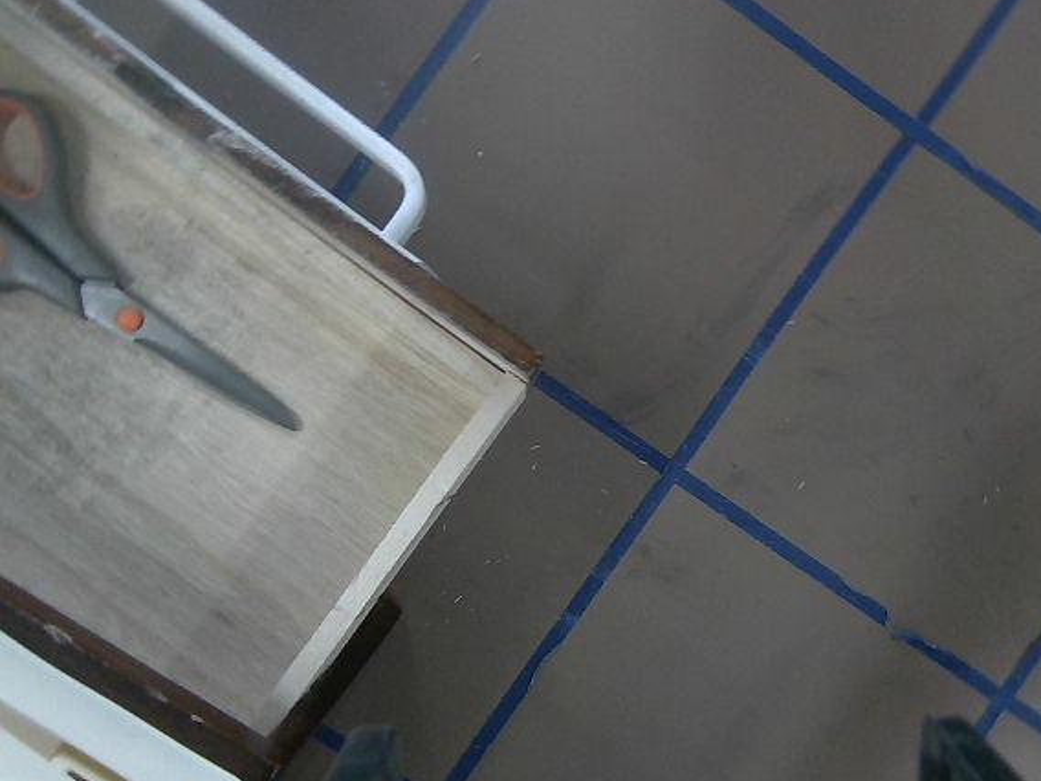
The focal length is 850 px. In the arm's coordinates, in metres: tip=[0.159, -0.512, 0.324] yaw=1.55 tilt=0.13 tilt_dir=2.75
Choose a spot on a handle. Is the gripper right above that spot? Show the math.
Handle: at (33, 189)
Going straight down, the gripper lands at: (590, 545)
Gap right in the picture: about -0.233 m
Gap up in the picture: about 0.168 m
Picture right, in the arm's axes = (cos(yaw), sin(yaw)) = (cos(1.55), sin(1.55)) = (0.021, 1.000)
Picture up, in the arm's axes = (-sin(yaw), cos(yaw)) = (-1.000, 0.021)
Move = gap right * picture right + gap up * picture up = -0.233 * (0.021, 1.000) + 0.168 * (-1.000, 0.021) = (-0.173, -0.229) m
New position = tip + move = (0.159, -0.512) + (-0.173, -0.229) = (-0.014, -0.741) m
Distance to move = sqrt((-0.173)^2 + (-0.229)^2) = 0.287 m
Lined up (within 0.02 m)? 0.287 >= 0.02, so no
